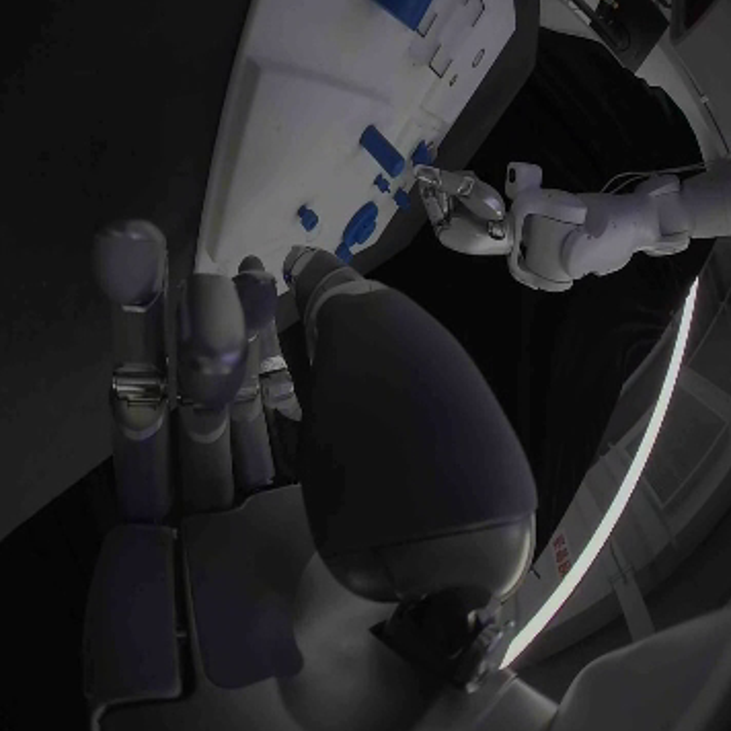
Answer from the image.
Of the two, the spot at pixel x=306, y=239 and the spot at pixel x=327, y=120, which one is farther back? The spot at pixel x=306, y=239.
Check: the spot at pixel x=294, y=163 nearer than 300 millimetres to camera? Yep.
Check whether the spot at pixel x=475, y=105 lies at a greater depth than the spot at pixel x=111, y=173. Yep.
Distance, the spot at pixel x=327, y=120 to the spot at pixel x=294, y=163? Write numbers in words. Thirty-one millimetres.
